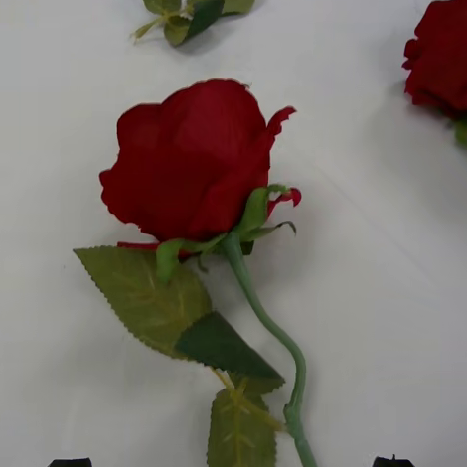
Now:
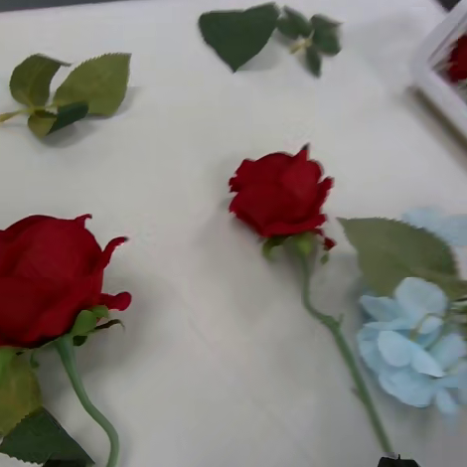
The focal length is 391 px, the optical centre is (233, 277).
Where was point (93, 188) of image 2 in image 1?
hidden
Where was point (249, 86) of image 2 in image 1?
out of view
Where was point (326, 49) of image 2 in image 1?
out of view
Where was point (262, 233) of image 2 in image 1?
[454, 113]
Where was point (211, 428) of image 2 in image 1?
[414, 354]
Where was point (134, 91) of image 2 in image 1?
out of view
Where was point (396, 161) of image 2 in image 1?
out of view
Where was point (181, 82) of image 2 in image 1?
out of view
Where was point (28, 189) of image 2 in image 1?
hidden
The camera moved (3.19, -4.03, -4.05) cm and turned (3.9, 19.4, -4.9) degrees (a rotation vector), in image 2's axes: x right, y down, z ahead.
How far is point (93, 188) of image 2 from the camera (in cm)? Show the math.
Match in image 1: hidden, so can't triangulate
Estimated depth: about 28.8 cm
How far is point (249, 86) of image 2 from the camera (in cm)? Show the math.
Match in image 1: out of view, so can't triangulate
Estimated depth: about 41.7 cm
